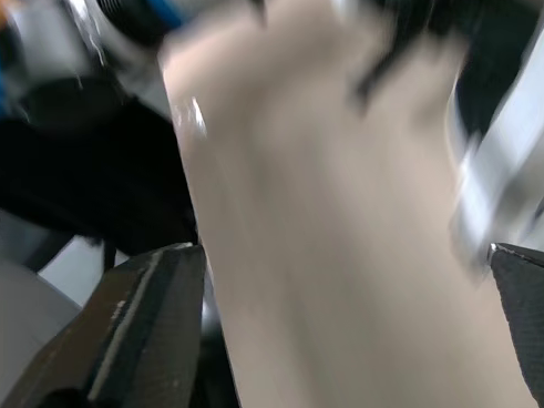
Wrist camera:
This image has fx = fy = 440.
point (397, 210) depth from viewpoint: 22cm
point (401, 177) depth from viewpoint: 23cm
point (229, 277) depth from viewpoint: 27cm
